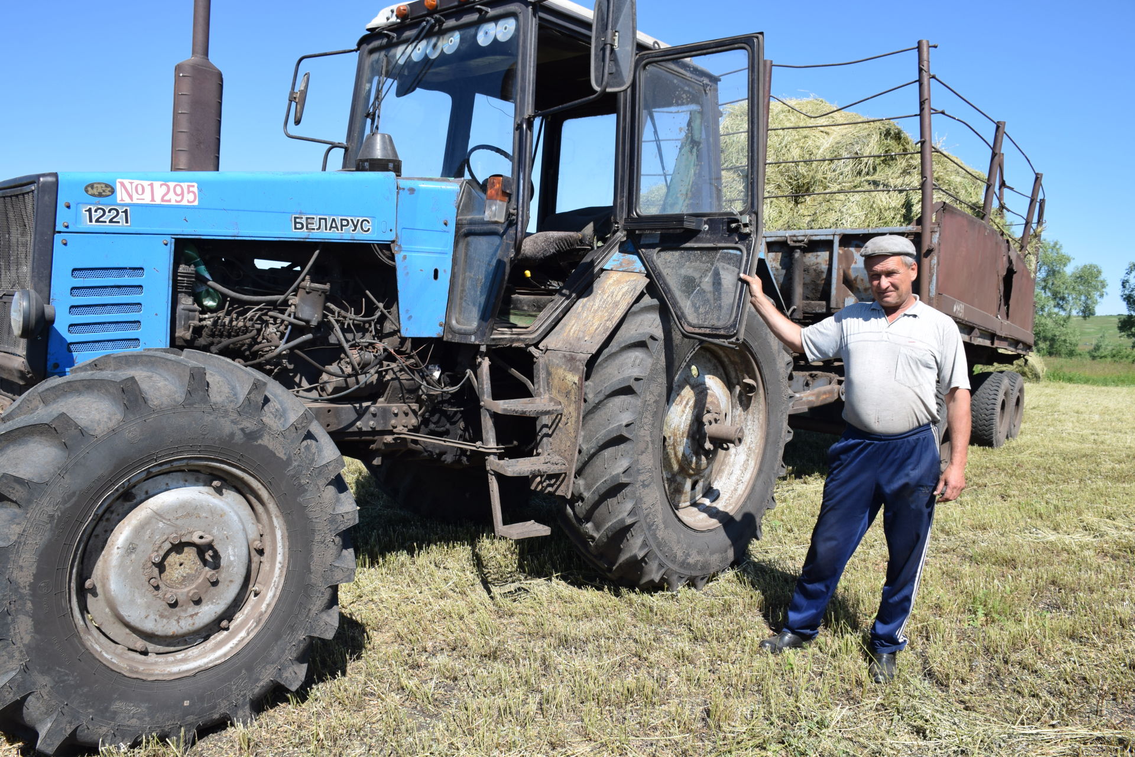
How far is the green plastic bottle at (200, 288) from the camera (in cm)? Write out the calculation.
Endpoints: (184, 246), (216, 309)
True size ≈ 28.8 cm
Apparent size = √((216 - 184)² + (309 - 246)²) = 71 px
Focal length ≈ 840 px
Distance = focal length · true size / apparent size = 840 · 28.8 / 71 = 340.7 cm
